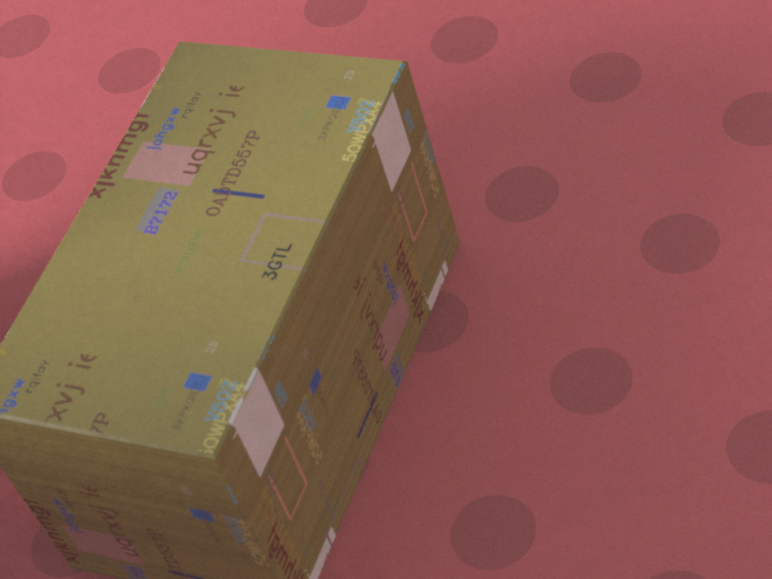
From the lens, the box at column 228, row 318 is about 40.9 cm away.
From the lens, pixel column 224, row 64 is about 46.7 cm away.
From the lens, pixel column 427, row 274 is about 48.6 cm away.
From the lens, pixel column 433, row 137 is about 53.7 cm away.
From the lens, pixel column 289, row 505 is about 42.2 cm away.
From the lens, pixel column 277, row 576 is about 42.1 cm away.
